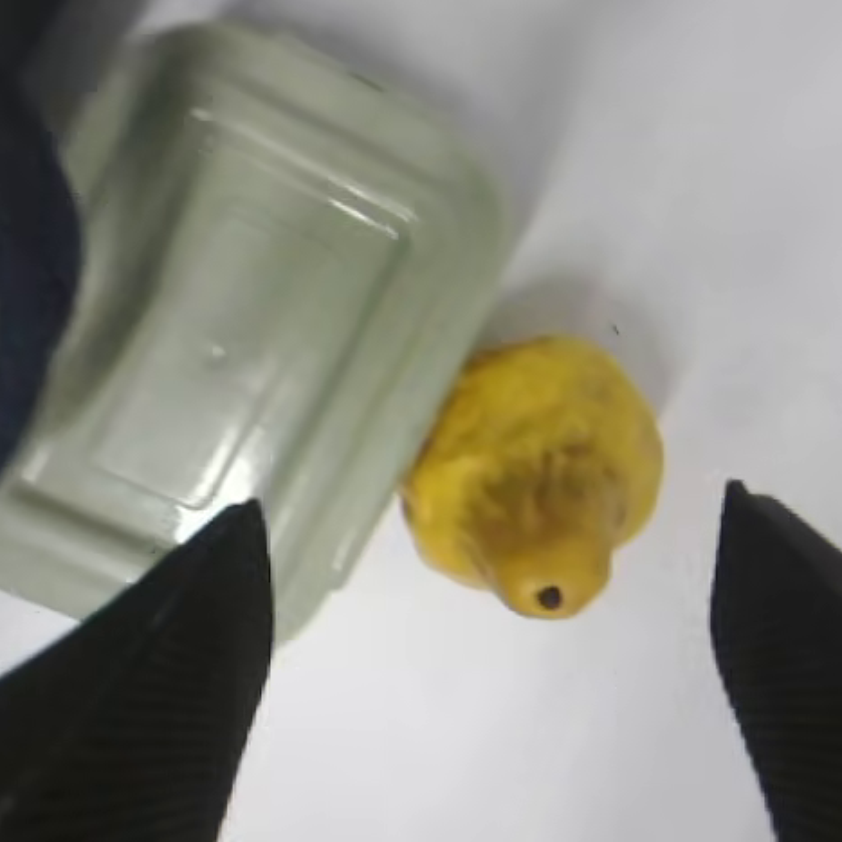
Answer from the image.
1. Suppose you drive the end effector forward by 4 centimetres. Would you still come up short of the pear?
yes
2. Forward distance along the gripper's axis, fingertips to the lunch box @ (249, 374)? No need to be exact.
9 centimetres
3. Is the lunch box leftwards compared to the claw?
yes
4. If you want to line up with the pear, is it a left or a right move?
right
